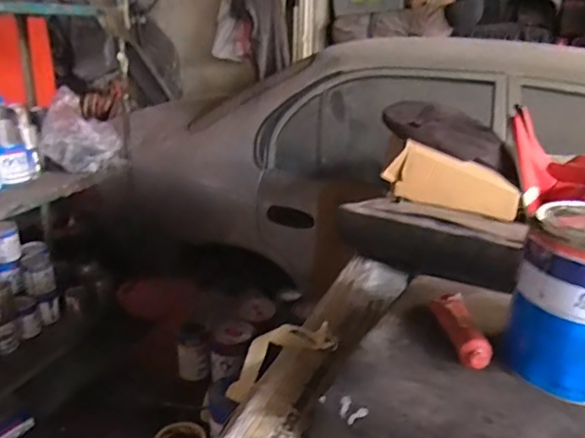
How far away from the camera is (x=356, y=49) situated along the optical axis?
84.94 inches

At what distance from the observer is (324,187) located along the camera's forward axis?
7.403 feet

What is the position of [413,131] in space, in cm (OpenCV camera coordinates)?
(22.6, -16.2, 99.3)

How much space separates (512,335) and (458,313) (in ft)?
0.18

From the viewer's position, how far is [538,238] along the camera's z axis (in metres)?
0.39

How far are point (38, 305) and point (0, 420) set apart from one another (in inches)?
20.02

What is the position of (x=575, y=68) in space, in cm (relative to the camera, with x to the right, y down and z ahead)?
(99.7, -53.1, 186.7)

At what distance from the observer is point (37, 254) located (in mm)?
2308

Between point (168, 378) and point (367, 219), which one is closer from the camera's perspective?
point (367, 219)

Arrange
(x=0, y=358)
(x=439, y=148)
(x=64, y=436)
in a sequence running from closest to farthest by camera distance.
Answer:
(x=439, y=148)
(x=64, y=436)
(x=0, y=358)

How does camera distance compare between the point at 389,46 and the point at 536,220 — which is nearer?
the point at 536,220

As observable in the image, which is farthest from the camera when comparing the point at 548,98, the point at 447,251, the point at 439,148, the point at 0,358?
the point at 0,358

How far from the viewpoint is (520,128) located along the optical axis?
1011mm

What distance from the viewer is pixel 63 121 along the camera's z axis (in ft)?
6.90

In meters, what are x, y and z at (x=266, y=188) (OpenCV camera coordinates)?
(-0.108, -0.130, 2.293)

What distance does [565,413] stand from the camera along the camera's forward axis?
0.38 metres

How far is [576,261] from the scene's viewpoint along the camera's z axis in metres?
0.36

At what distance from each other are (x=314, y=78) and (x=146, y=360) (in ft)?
4.59

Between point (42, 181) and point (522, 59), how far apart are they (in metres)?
1.80

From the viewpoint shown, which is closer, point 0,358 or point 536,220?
point 536,220

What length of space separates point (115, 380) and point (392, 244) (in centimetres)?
81.6

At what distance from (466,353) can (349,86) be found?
6.128 feet

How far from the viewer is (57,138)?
6.884 ft
